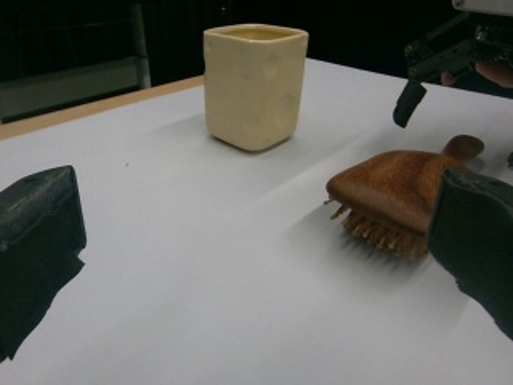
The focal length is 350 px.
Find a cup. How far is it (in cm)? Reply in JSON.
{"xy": [255, 52], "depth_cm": 29.7}
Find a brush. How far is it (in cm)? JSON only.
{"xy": [385, 190], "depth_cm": 22.8}
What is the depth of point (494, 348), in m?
0.177
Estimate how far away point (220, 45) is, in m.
0.317
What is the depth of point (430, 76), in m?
0.303
